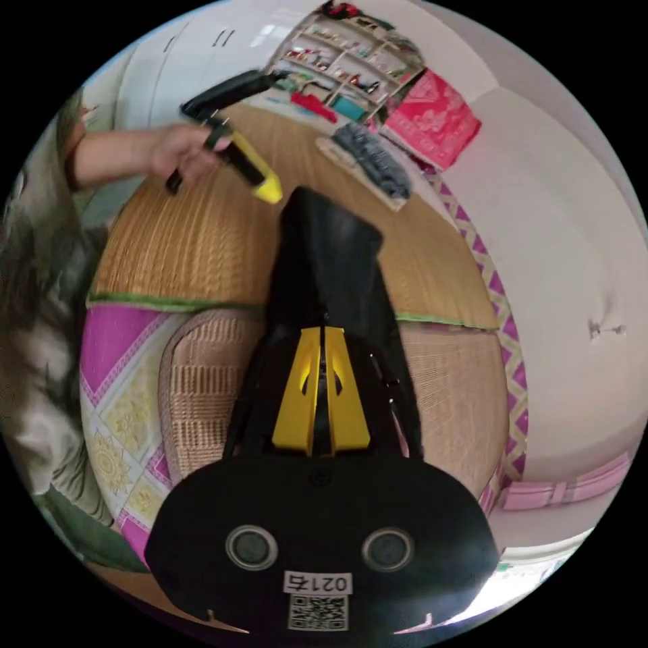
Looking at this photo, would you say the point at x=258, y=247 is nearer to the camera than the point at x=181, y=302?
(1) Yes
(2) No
(2)
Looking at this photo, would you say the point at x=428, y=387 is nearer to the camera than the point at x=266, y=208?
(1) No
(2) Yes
(1)
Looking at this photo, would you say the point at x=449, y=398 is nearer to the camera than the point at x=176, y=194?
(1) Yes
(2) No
(2)
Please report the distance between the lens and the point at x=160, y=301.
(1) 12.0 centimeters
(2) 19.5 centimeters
(2)
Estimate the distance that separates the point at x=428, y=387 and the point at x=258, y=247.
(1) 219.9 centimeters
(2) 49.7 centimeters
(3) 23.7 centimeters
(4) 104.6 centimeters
(2)
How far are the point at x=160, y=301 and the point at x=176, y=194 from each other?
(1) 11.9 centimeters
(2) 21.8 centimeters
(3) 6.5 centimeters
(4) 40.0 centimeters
(2)
